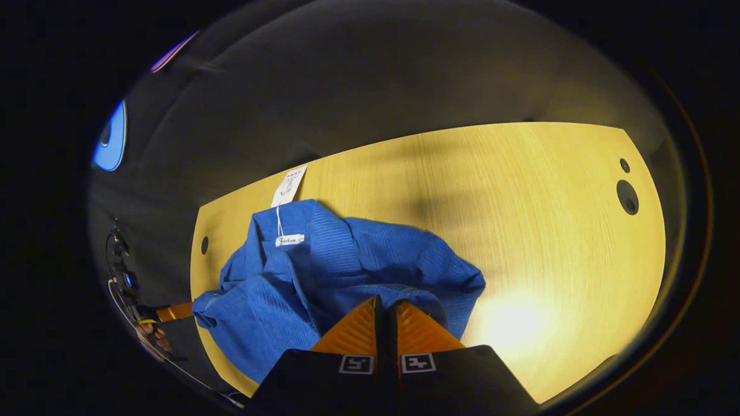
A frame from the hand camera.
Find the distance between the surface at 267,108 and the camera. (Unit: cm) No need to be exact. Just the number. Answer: 21
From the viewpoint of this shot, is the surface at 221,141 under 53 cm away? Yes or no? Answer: Yes.
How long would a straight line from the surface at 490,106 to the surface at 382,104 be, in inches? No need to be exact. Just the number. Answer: 6
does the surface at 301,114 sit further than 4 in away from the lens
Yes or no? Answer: Yes.
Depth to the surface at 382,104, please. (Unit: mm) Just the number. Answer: 219
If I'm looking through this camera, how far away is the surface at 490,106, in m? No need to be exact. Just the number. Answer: 0.20
